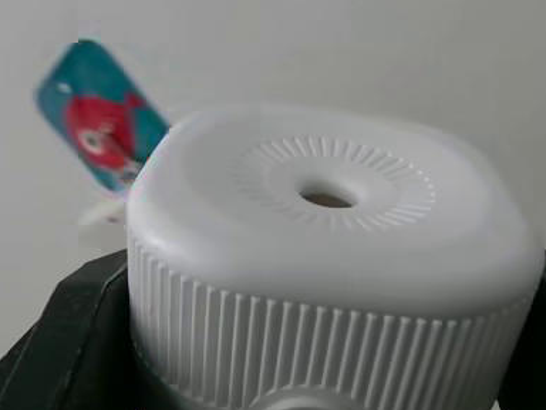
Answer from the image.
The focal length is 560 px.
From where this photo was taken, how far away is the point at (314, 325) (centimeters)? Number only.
6.3

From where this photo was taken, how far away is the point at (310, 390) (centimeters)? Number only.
6.6

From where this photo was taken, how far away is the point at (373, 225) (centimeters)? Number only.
7.2

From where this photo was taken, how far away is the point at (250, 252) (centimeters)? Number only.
6.3

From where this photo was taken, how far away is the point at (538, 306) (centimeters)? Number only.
7.7

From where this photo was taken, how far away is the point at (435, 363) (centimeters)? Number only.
6.5

